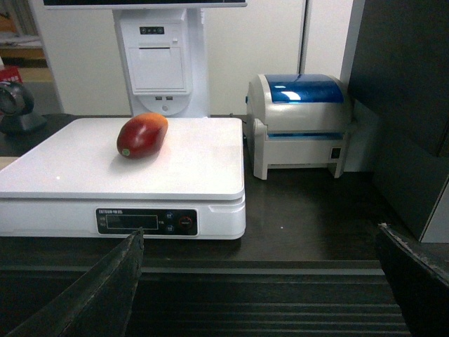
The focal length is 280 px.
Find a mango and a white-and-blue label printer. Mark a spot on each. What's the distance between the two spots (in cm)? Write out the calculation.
Mango: at (142, 135), depth ≈ 40.4 cm
White-and-blue label printer: at (301, 123), depth ≈ 48.7 cm
Gap across the image ≈ 25.0 cm
Depth gap = 48.7 − 40.4 = 8.3 cm
Straight-line distance = √(gap across the image² + depth gap²) = √(25.0² + 8.3²) = 26.3 cm
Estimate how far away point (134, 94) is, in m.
0.613
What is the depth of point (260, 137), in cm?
50.2
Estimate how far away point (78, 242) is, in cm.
39.9
